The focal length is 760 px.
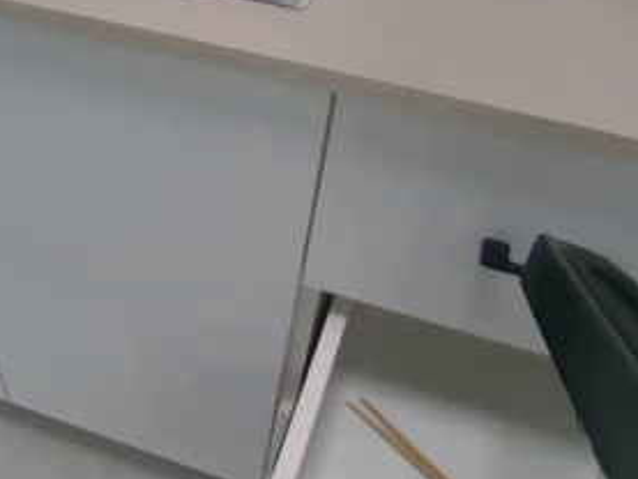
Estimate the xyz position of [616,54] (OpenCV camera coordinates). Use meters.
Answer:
(0.212, -0.134, 0.605)

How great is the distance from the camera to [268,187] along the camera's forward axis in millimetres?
646

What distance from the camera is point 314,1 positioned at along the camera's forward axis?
2.008ft

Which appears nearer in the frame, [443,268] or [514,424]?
[443,268]

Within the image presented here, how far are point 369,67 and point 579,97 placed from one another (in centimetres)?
14.3

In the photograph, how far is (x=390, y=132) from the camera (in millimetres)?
579

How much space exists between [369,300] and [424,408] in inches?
8.09

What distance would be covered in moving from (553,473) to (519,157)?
409 millimetres

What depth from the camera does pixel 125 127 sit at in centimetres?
63.6

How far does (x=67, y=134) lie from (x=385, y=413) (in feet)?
1.472

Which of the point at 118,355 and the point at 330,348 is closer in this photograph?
the point at 330,348

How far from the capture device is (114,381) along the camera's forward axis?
930mm

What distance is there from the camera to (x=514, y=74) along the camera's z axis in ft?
1.870

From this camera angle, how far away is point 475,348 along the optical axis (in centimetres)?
92.0

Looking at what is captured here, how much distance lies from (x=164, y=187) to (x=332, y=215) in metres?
0.153

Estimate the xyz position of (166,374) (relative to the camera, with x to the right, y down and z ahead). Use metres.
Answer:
(-0.185, 0.161, 0.889)

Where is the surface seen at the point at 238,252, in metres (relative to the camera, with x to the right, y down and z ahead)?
(-0.079, 0.011, 0.711)

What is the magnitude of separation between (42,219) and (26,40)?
8.40 inches

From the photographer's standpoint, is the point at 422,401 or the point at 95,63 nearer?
the point at 95,63

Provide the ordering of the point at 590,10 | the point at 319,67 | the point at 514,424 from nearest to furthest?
the point at 319,67, the point at 590,10, the point at 514,424

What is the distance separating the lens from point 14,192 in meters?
0.728

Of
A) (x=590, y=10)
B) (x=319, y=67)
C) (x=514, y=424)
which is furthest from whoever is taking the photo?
(x=514, y=424)

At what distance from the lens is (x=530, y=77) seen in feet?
1.871
